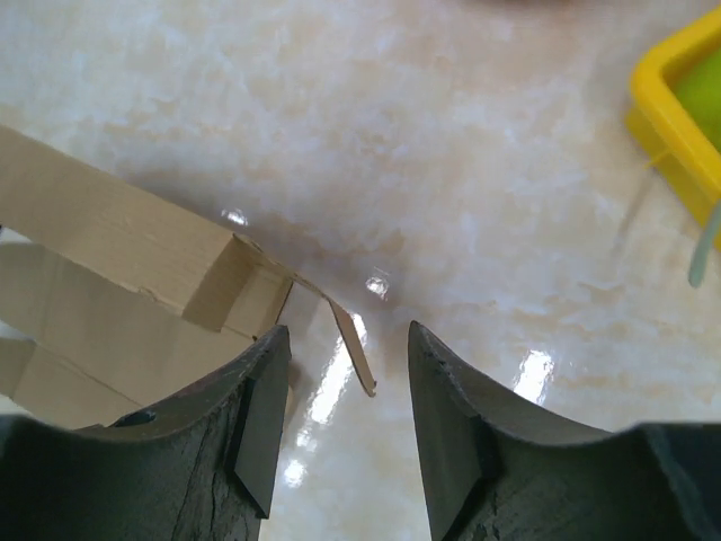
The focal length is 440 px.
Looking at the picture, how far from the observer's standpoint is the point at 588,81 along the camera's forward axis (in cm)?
29.1

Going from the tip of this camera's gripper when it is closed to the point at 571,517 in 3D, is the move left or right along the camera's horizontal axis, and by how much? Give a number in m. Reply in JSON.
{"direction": "right", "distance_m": 0.026}

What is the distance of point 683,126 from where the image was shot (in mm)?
222

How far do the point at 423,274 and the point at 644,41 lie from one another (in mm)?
210

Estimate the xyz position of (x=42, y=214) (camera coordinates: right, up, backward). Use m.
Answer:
(-0.165, 0.031, -0.226)

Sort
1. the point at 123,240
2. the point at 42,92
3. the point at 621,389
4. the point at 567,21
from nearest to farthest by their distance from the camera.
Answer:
the point at 123,240 < the point at 621,389 < the point at 567,21 < the point at 42,92

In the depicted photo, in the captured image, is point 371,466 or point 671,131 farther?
point 371,466

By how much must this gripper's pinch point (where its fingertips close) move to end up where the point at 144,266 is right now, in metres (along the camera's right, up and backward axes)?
(-0.101, 0.024, -0.063)

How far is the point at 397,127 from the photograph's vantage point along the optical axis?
313 millimetres

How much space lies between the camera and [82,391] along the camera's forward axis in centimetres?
34.1

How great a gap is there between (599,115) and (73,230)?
0.321 m

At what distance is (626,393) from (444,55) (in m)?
0.256

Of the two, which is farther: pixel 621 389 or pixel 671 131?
pixel 621 389

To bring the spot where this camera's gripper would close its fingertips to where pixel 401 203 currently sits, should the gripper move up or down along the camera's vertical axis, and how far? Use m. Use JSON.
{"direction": "up", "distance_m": 0.070}

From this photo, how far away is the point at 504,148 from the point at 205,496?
0.288 meters

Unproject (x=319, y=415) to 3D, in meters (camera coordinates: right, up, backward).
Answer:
(-0.029, -0.099, -0.310)

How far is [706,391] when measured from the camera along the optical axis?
26.6 cm

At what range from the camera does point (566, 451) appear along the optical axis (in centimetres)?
4.2

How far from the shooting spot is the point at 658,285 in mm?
275

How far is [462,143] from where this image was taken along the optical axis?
0.304 m

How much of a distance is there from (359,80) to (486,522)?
310mm

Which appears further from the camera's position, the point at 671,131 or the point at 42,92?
the point at 42,92

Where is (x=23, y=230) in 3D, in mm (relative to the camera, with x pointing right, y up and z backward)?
(-173, 22, -224)

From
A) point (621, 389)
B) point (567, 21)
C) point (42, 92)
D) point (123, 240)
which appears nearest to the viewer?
point (123, 240)

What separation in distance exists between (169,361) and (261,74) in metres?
0.228

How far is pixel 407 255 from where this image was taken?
306 mm

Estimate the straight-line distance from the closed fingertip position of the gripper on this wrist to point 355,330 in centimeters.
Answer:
16.1
